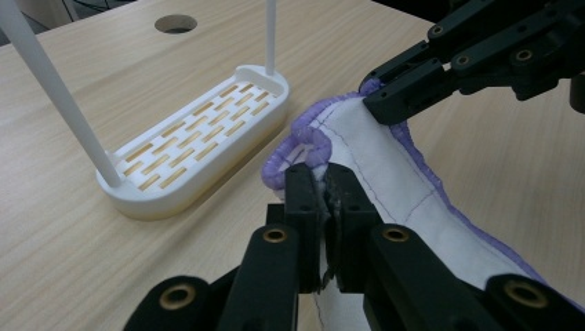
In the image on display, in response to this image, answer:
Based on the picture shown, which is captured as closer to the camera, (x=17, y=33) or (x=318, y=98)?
(x=17, y=33)

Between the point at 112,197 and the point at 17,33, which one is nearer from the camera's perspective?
the point at 17,33

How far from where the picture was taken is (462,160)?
25.8cm

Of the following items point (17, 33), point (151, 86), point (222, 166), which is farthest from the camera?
point (151, 86)

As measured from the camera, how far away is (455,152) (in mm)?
263

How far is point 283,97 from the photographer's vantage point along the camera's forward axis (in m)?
0.25

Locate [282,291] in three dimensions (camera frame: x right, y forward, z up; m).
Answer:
(-0.002, 0.053, -0.022)

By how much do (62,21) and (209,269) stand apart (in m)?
1.65

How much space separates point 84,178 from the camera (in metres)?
0.21

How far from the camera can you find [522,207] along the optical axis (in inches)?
9.11

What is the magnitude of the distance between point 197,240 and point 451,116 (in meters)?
0.26

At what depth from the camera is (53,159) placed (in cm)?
22.1

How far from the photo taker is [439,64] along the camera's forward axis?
137 mm

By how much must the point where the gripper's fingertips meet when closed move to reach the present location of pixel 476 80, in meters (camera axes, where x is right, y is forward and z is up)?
(0.072, 0.018, 0.045)

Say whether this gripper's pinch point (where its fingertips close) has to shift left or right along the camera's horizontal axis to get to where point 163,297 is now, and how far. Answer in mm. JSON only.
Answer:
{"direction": "left", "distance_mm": 33}

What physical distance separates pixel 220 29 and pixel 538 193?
0.36 metres

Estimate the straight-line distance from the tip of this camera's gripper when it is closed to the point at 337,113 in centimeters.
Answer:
4.5

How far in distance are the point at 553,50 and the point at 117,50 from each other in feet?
1.18

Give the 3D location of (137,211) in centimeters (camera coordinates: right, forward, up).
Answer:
(-9.8, 18.8, -2.9)

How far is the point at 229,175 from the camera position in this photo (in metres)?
0.23

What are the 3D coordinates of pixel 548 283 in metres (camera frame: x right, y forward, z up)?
(0.167, 0.194, -0.077)

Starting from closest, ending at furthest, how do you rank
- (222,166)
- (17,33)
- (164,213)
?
(17,33) → (164,213) → (222,166)

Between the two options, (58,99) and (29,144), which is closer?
(58,99)

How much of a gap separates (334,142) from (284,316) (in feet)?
0.31

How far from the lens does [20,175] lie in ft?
0.69

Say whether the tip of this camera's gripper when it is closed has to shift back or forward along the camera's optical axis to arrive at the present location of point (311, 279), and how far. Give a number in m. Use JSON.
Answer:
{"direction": "back", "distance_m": 0.038}

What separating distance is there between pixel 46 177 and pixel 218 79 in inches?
6.47
